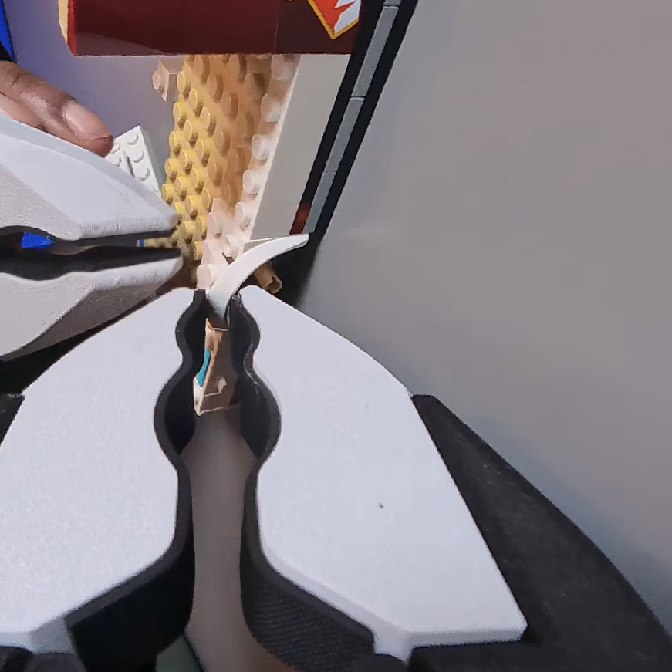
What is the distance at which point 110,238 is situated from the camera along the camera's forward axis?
0.440 ft

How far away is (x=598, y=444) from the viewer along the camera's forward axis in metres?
0.10

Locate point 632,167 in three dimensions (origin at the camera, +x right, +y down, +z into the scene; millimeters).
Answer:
(35, -21, 86)

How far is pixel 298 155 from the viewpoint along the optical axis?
124 millimetres

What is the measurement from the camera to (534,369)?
103 millimetres

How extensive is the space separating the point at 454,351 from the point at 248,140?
5.9cm

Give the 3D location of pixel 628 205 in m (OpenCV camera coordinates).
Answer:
(0.035, -0.017, 0.087)

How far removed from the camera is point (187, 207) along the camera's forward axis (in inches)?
5.95

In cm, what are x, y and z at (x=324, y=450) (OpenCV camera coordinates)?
(-0.3, 1.6, 8.7)

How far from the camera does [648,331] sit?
0.290 feet

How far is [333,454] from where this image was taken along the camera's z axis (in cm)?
8.6

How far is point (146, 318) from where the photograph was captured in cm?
10.9

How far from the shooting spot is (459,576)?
0.07 metres
